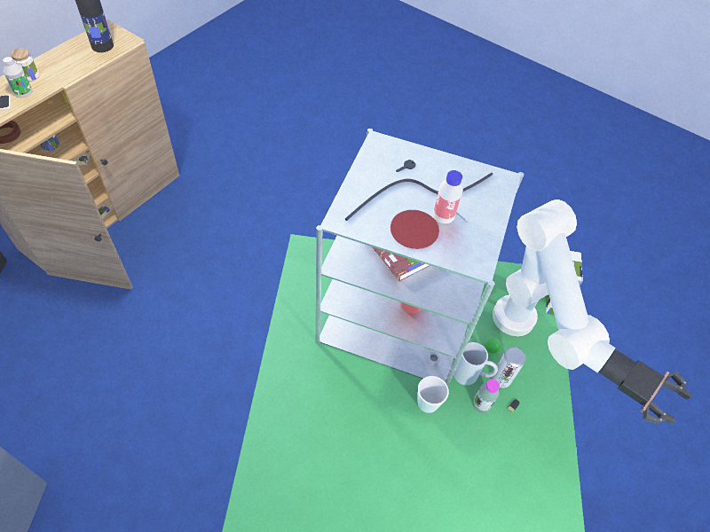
how far is it the bottle seen at x=486, y=396 to the can seen at x=509, y=366
A: 0.3ft
B: 0.5ft
A
How much is the distance from the mug seen at x=475, y=357 to the surface at x=381, y=479?
A: 1.3ft
B: 3.2ft
C: 2.0ft
A
I'd like the distance from the camera to the can seen at x=509, y=366.
A: 2.7ft
B: 4.7ft
B
I'd like the distance from the camera to the mug seen at x=475, y=357.
A: 7.8ft
B: 18.6ft
C: 12.0ft
D: 5.0ft
D
Estimate the camera's range to the surface at x=650, y=491.
A: 7.6ft
B: 4.1ft
A
If I'm looking through this camera, how far away is the surface at x=360, y=191?
A: 7.3ft
B: 2.3ft
C: 4.1ft
D: 1.3ft
C
Give the depth of the bottle seen at x=486, y=396 relative to the camera.
A: 1.5ft
B: 2.6ft
C: 4.7ft
C
